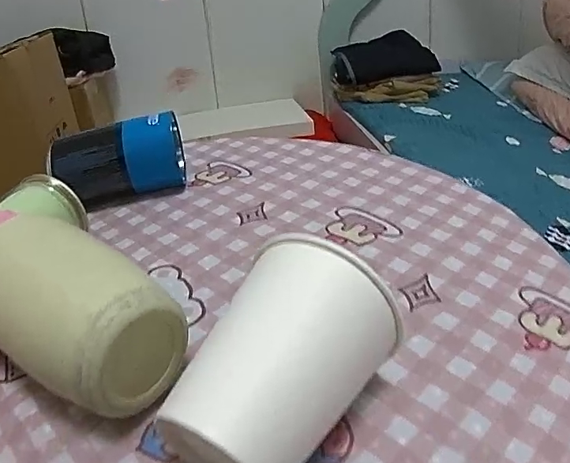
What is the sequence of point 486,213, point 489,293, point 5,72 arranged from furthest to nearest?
point 5,72 > point 486,213 > point 489,293

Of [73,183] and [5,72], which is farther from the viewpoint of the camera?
[5,72]

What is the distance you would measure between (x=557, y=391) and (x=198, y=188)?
31.4 centimetres

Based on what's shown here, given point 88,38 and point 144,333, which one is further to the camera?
point 88,38

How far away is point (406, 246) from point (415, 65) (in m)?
1.287

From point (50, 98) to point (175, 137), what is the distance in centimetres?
82.8

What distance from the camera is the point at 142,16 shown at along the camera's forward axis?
147.5 centimetres

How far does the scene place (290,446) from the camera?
0.151 meters

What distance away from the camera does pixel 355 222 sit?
34.2cm

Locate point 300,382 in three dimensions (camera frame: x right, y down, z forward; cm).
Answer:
(0.6, 5.1, 15.9)

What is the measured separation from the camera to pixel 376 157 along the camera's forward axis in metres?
0.436

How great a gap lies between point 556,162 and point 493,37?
824 millimetres

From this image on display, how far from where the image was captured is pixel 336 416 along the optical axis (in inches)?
6.74

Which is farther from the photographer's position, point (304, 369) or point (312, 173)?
point (312, 173)

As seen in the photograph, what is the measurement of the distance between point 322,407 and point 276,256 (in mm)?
62

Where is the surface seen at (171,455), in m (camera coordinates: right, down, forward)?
(-0.048, 0.095, 0.189)

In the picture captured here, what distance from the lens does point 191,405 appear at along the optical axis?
150mm

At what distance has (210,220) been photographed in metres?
0.362

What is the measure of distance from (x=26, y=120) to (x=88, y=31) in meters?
0.602

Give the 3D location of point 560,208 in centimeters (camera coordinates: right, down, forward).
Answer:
(57.8, -7.8, 91.4)

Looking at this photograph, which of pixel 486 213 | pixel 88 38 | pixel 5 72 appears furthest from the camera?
pixel 88 38

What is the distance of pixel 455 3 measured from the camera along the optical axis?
5.256ft

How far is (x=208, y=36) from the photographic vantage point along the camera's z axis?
155.8 cm
